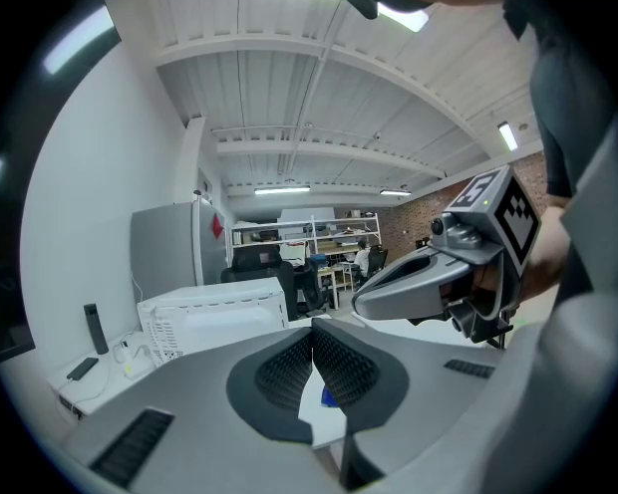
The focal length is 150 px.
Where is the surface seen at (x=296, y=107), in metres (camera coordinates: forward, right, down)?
(1.470, -0.161, -1.754)

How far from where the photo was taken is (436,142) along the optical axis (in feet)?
6.821

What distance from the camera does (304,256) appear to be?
162.8 cm

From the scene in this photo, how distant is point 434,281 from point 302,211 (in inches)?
168.90

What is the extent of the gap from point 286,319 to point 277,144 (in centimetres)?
249.2

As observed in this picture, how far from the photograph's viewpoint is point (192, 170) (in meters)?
1.224

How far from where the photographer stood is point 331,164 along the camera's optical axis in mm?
2975

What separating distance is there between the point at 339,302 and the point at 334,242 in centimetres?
151.9

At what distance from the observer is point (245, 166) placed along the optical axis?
2.605 meters

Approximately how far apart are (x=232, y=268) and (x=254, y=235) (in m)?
2.798

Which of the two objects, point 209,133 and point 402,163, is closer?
point 209,133

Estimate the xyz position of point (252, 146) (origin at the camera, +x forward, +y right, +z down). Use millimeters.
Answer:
(1956, -857, -1520)

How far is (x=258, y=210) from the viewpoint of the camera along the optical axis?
3.792 metres

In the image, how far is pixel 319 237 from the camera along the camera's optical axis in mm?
3676

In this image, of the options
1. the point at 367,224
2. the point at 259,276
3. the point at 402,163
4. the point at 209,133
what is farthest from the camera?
the point at 367,224

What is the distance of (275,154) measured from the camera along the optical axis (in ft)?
7.943

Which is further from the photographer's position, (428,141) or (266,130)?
(428,141)

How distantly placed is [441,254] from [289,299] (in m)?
0.997

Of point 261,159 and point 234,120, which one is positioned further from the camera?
point 261,159

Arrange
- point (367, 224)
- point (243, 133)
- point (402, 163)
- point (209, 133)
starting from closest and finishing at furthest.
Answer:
point (209, 133), point (243, 133), point (402, 163), point (367, 224)

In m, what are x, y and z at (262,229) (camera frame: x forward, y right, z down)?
(3.619, -1.148, -0.433)

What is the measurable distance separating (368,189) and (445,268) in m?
4.866

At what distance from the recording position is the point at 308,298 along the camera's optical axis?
180.3cm
